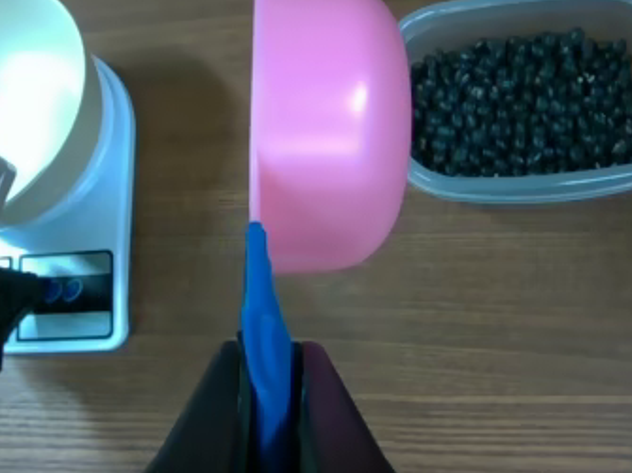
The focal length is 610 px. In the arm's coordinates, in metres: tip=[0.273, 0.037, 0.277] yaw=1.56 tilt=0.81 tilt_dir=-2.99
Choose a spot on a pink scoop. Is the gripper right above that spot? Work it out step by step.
Pink scoop: at (325, 119)
Where the gripper would land: (356, 380)
Offset right in the picture: about 0.009 m (measured in the arm's xy plane; from this camera angle, the point appears left of the landing spot)
Offset up in the picture: about 0.043 m
Picture right, in the arm's axes = (cos(yaw), sin(yaw)) = (cos(1.56), sin(1.56)) = (0.011, 1.000)
Picture up, in the arm's axes = (-sin(yaw), cos(yaw)) = (-1.000, 0.011)
Move = offset right * picture right + offset up * picture up = 0.009 * (0.011, 1.000) + 0.043 * (-1.000, 0.011) = (-0.043, 0.009) m
Goal = tip + move = (0.273, 0.037) + (-0.043, 0.009) = (0.230, 0.046) m
Length of the move = sqrt((-0.043)^2 + 0.009^2) = 0.044 m
Lined up (within 0.02 m)? 0.044 >= 0.02, so no
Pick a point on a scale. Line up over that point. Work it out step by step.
Scale: at (83, 289)
Where the gripper would land: (356, 380)
Offset right in the picture: about -0.172 m
Offset up in the picture: about 0.053 m
Picture right, in the arm's axes = (cos(yaw), sin(yaw)) = (cos(1.56), sin(1.56)) = (0.011, 1.000)
Picture up, in the arm's axes = (-sin(yaw), cos(yaw)) = (-1.000, 0.011)
Move = offset right * picture right + offset up * picture up = -0.172 * (0.011, 1.000) + 0.053 * (-1.000, 0.011) = (-0.055, -0.171) m
Goal = tip + move = (0.273, 0.037) + (-0.055, -0.171) = (0.218, -0.134) m
Length of the move = sqrt((-0.055)^2 + (-0.171)^2) = 0.180 m
Lined up to begin with (within 0.02 m)? 0.180 >= 0.02, so no
